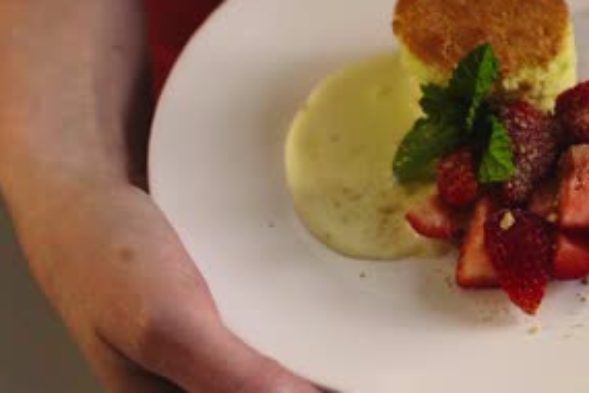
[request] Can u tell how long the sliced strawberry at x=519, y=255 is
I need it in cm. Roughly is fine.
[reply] 3
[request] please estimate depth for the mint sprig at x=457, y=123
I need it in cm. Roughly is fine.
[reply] 63
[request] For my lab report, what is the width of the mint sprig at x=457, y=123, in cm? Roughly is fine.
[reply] 4
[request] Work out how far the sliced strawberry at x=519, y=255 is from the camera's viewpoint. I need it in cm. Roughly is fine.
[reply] 59
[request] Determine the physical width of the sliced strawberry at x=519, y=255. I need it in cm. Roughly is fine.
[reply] 2
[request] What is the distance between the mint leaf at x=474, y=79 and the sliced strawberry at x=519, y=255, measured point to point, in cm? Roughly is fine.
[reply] 7
